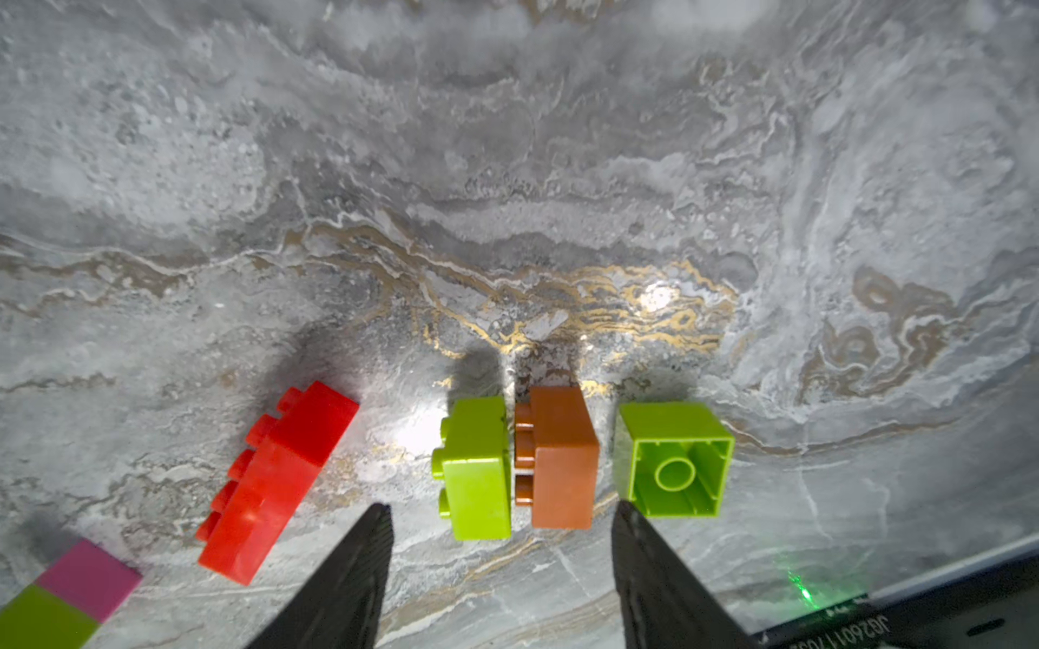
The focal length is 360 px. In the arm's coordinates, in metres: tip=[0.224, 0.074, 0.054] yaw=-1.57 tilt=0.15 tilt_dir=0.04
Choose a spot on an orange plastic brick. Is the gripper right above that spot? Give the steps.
Orange plastic brick: pixel (557, 444)
Where the gripper would land: (507, 474)
Error right in the image ≈ 0.015 m
Error up in the image ≈ 0.010 m
Image right, in the arm's axes = (cos(yaw), sin(yaw)) = (cos(-1.57), sin(-1.57)) = (0.001, -1.000)
Image up, in the arm's axes = (-sin(yaw), cos(yaw)) = (1.000, 0.001)
Move = error right × image right + error up × image up = 0.015 × (0.001, -1.000) + 0.010 × (1.000, 0.001) = (0.010, -0.015) m
New position = tip + move = (0.224, 0.074) + (0.010, -0.015) = (0.234, 0.059) m
Distance to move = √(0.010² + (-0.015)²) = 0.018 m
Lined up (within 0.02 m)? 0.018 < 0.02, so yes
